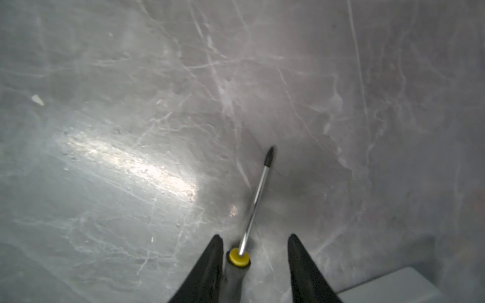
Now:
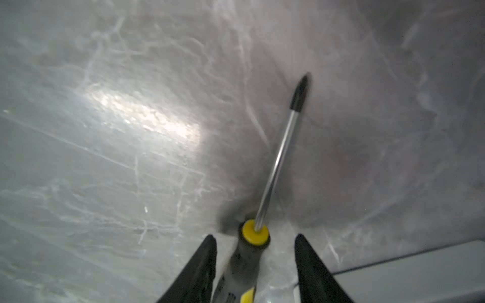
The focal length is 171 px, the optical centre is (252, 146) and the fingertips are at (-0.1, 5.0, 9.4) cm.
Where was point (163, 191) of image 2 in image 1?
[170, 222]
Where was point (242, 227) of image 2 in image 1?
[229, 253]
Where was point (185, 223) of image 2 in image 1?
[182, 252]
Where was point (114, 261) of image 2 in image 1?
[107, 296]
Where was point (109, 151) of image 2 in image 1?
[137, 190]
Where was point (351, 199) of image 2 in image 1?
[309, 230]
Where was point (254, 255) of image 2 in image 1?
[239, 275]
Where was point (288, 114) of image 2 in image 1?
[262, 168]
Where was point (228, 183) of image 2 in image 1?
[220, 216]
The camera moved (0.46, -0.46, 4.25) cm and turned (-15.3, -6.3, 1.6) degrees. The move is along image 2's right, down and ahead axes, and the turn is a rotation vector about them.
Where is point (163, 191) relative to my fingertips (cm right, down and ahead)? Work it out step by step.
Same point in image 1: (170, 222)
Lens distortion: small
Without the rotation = (170, 222) rotated by (15.3, 6.3, -1.6) degrees = (199, 172)
Disparity in x = 199 - 163 = 36 px
Pixels from centre = 199 - 252 = -53 px
Depth = (focal length · move right - pixels from centre · move ahead) / disparity = (171 · 0.46 - (-53) · 4.25) / 36 = (78.66 - (-225.25)) / 36 = 303.91 / 36 = 8.4 cm
Right of the camera = (x - centre x) · depth / focal length = (163 - 252) · 8.4 / 171 = -4.4 cm
Down from the camera = (y - centre y) · depth / focal length = (191 - 146) · 8.4 / 171 = 2.2 cm
From the fingertips = (right, down, depth) - fingertips = (-4.4, 2.2, 8.4) - (-0.1, 5.0, 9.4) = (-4.3, -2.8, -1.0) cm
Between the fingers? no
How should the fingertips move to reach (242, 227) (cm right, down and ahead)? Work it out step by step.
Same point in image 1: (229, 253)
Lens distortion: small
Without the rotation = (229, 253) rotated by (15.3, 6.3, -1.6) degrees = (252, 197)
Disparity in y = 197 - 227 = -30 px
Pixels from centre = 197 - 146 = 51 px
Depth = (focal length · move down - pixels from centre · move ahead) / disparity = (171 · (-0.46) - 51 · 4.25) / (-30) = (-78.66 - 216.75) / (-30) = -295.41 / (-30) = 9.8 cm
Right of the camera ≈ -0.6 cm
Down from the camera ≈ 4.4 cm
From the fingertips = (right, down, depth) - fingertips = (-0.6, 4.4, 9.8) - (-0.1, 5.0, 9.4) = (-0.5, -0.6, 0.4) cm
Between the fingers? maybe
